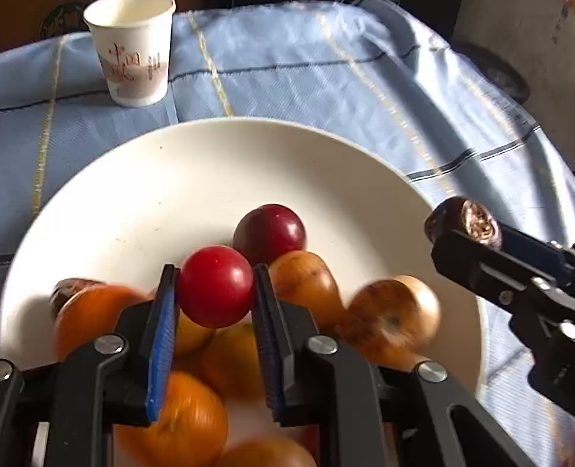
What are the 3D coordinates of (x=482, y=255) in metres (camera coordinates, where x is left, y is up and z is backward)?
(-0.076, -0.010, -0.126)

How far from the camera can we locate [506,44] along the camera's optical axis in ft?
3.722

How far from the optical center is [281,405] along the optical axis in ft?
0.240

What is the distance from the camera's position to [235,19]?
361mm

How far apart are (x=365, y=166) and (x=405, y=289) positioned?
106mm

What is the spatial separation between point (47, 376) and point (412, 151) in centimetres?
30.6

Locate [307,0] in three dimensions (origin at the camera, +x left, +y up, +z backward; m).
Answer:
(-0.093, 0.721, -0.979)

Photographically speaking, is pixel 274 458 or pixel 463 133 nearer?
pixel 274 458

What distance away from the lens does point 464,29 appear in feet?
4.117

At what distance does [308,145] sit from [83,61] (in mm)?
250

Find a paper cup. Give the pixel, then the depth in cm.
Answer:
(133, 54), 23.0 cm

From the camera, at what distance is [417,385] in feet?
0.250

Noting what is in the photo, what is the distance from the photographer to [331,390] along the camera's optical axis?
0.073 meters

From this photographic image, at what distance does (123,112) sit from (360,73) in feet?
0.813

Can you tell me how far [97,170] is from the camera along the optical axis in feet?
0.620

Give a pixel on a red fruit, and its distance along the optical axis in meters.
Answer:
(216,285), 0.108 meters

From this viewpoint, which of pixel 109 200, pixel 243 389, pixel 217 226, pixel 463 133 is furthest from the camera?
pixel 463 133

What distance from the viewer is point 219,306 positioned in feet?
0.357

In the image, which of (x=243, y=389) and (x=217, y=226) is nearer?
(x=243, y=389)
